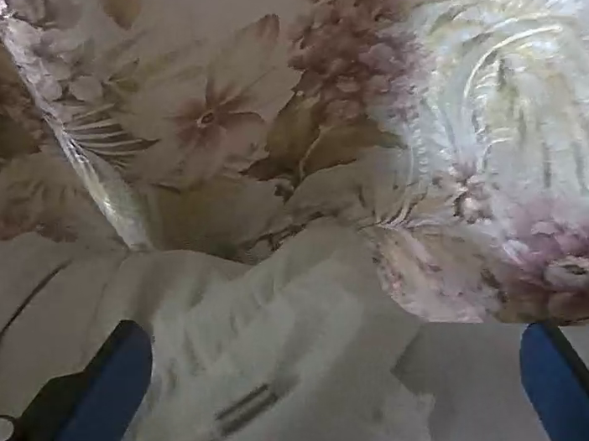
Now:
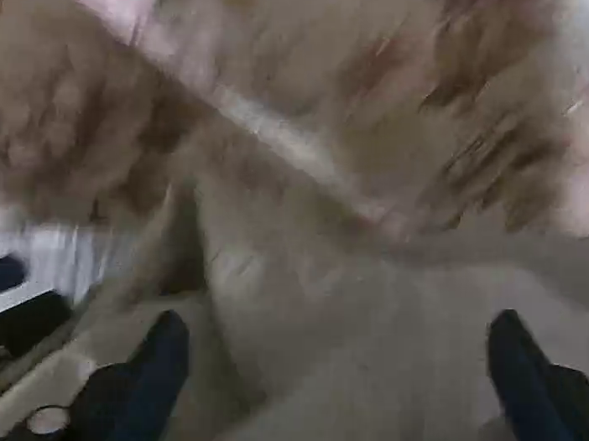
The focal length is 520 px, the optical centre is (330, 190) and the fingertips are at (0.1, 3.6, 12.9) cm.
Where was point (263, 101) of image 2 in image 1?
[100, 131]
